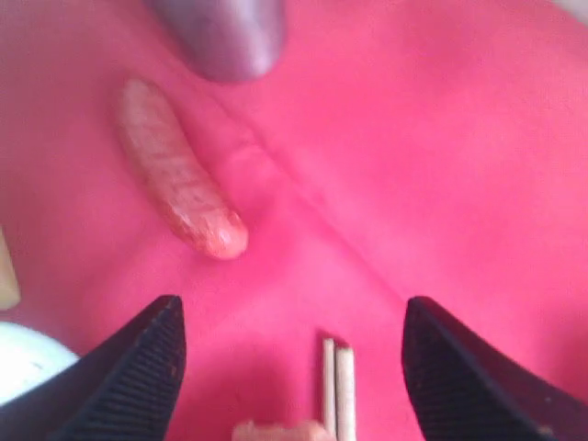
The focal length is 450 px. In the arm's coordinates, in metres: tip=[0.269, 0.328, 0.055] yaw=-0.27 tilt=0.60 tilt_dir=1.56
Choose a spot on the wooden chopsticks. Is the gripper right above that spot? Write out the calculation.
Wooden chopsticks: pixel (336, 390)
Where the gripper would land: (321, 321)
Offset right in the picture: about 0.006 m
Offset up in the picture: about -0.026 m
Picture right, in the arm's axes = (cos(yaw), sin(yaw)) = (cos(-0.27), sin(-0.27)) = (0.964, -0.267)
Picture up, in the arm's axes = (-sin(yaw), cos(yaw)) = (0.267, 0.964)
Move = offset right * picture right + offset up * picture up = 0.006 * (0.964, -0.267) + (-0.026) * (0.267, 0.964) = (-0.001, -0.027) m
Target = tip + move = (0.269, 0.328) + (-0.001, -0.027) = (0.268, 0.301) m
Distance to move = sqrt((-0.001)^2 + (-0.027)^2) = 0.027 m
Lined up (within 0.02 m)? 0.027 >= 0.02, so no
